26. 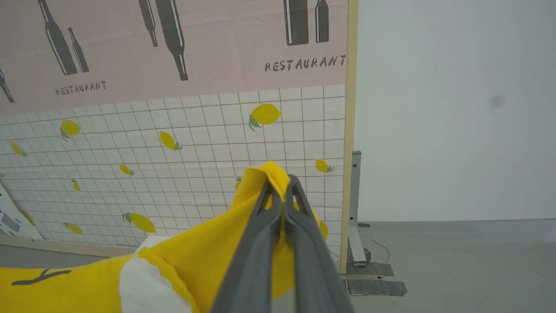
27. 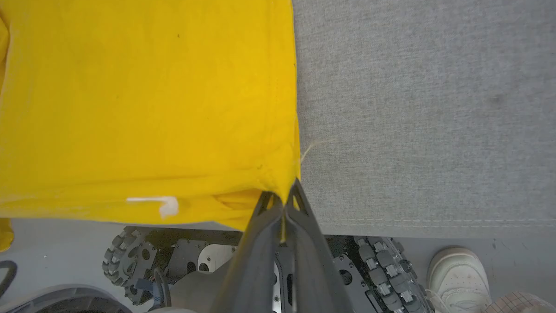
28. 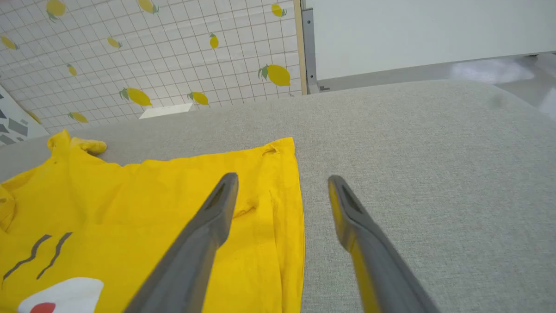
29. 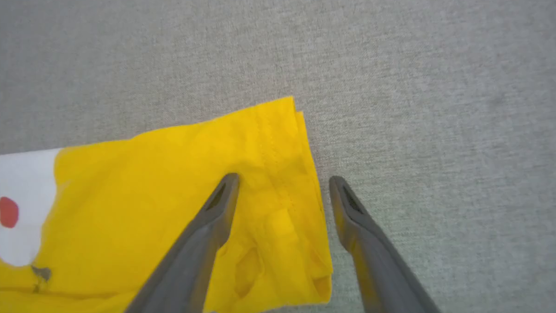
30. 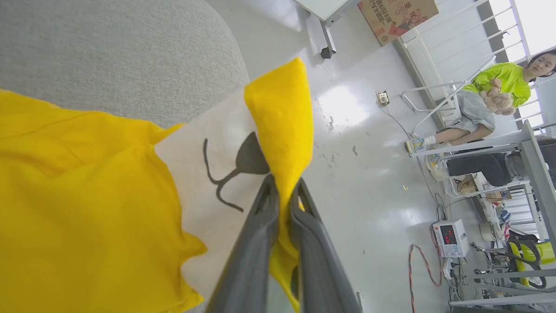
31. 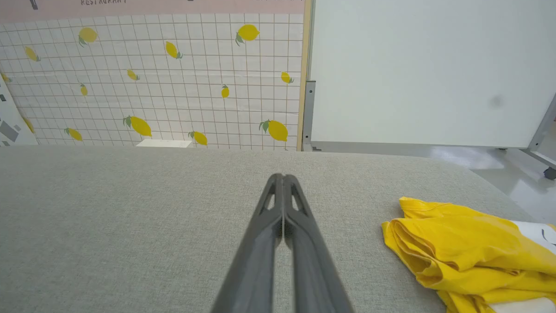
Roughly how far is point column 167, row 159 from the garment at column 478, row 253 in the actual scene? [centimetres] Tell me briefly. About 42.8 cm, straight-line.
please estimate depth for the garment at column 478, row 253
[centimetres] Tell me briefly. 18.3 cm.
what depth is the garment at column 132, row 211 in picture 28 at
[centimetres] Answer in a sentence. It's about 24.5 cm away.
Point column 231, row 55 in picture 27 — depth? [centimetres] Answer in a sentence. The camera is 15.4 cm from point column 231, row 55 in picture 27.
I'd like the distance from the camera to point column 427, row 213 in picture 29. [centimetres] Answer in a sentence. The depth is 10.0 cm.
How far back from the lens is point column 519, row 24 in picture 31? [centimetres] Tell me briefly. Estimated at 85.3 cm.
